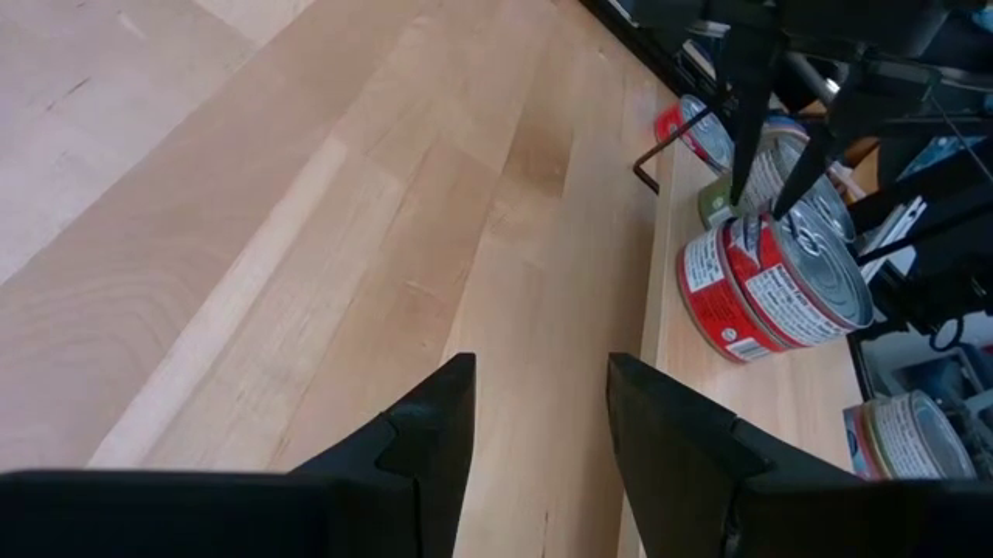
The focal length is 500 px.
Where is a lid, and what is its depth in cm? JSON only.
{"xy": [818, 258], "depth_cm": 27.1}
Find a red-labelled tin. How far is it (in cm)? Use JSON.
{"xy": [725, 320], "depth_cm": 28.4}
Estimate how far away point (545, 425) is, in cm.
25.1
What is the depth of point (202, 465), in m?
0.16
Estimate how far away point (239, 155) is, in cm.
21.6
